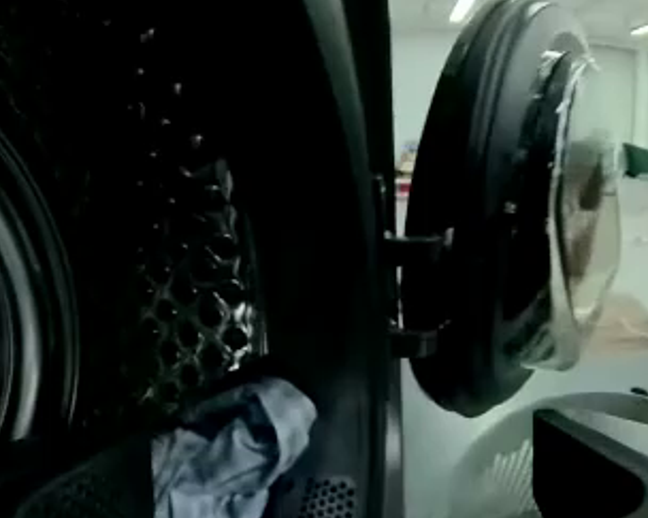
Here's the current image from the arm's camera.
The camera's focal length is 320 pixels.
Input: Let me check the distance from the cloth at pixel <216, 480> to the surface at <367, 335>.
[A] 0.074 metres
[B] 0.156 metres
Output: B
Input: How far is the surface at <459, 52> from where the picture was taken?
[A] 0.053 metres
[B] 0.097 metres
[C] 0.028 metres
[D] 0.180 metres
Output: D
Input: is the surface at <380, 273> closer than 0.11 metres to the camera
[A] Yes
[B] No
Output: B
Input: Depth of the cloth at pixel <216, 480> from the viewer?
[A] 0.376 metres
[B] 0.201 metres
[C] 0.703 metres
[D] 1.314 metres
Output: B
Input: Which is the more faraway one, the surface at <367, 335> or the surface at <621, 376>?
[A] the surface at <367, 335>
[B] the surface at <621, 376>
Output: B
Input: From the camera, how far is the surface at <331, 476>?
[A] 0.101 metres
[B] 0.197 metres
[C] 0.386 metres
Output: B
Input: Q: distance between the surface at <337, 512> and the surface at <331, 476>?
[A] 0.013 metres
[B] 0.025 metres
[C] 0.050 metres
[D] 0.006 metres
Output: B
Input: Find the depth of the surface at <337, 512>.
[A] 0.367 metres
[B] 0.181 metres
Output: B
